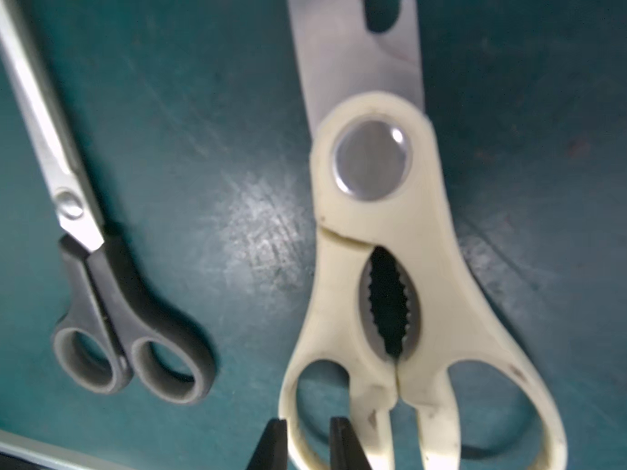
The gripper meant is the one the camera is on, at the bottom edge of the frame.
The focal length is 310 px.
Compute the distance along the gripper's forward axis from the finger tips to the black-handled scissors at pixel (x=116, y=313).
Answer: 2.2 cm.
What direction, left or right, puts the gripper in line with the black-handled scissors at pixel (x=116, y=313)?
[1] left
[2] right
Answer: 1
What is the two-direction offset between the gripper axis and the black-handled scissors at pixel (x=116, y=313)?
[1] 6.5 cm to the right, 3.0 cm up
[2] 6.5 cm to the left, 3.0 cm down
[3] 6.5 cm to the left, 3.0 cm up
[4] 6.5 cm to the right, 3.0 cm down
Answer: 3
